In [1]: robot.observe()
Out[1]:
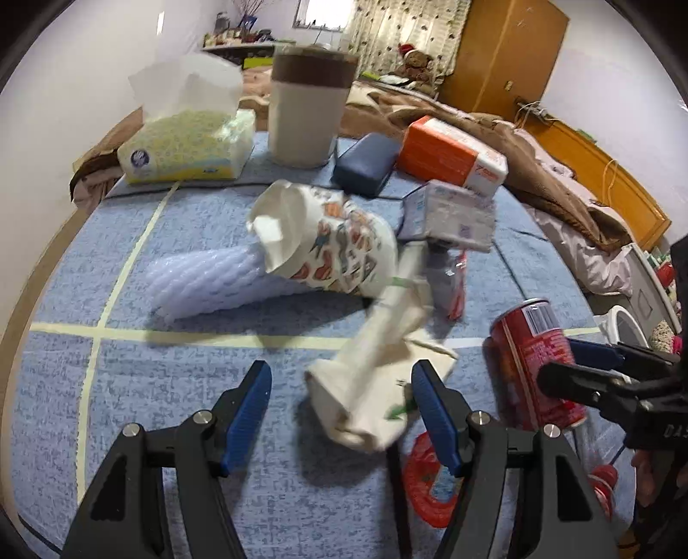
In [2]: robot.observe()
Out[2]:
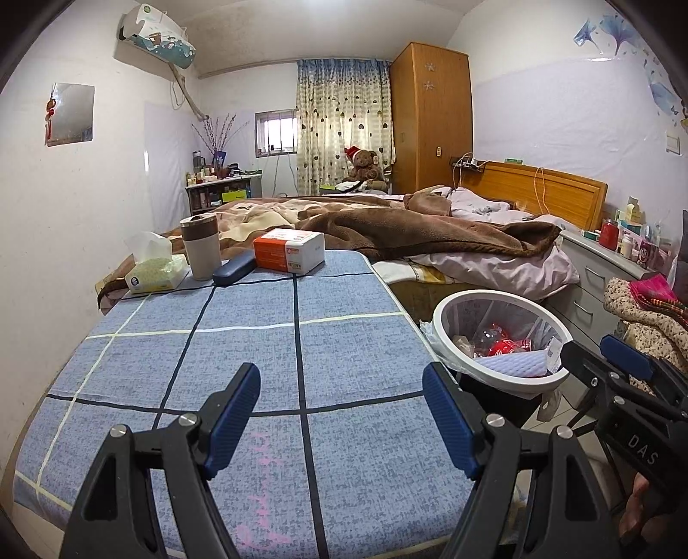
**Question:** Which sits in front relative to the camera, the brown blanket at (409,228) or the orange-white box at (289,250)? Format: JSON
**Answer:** {"answer": "orange-white box"}

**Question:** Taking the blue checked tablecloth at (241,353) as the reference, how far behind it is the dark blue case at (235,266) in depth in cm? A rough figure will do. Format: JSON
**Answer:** {"answer_cm": 20}

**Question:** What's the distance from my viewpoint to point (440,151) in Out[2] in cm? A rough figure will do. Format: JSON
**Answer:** {"answer_cm": 187}

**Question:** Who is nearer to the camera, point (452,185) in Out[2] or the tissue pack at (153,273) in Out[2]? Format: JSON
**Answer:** {"answer": "tissue pack at (153,273) in Out[2]"}

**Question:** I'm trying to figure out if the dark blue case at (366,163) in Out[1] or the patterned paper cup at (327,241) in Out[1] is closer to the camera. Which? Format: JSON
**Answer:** {"answer": "patterned paper cup"}

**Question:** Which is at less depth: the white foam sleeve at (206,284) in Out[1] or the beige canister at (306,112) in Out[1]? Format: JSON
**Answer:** {"answer": "white foam sleeve"}

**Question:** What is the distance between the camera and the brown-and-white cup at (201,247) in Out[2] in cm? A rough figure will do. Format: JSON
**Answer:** {"answer_cm": 49}

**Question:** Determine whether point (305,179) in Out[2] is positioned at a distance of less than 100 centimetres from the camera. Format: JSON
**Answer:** {"answer": false}

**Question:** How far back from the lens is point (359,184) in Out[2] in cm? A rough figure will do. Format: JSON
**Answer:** {"answer_cm": 245}

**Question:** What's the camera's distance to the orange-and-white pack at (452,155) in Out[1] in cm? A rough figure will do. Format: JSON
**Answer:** {"answer_cm": 25}

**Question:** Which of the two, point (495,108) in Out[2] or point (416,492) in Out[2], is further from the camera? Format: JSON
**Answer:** {"answer": "point (495,108) in Out[2]"}

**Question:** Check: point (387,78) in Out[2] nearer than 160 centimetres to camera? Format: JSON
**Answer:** {"answer": false}

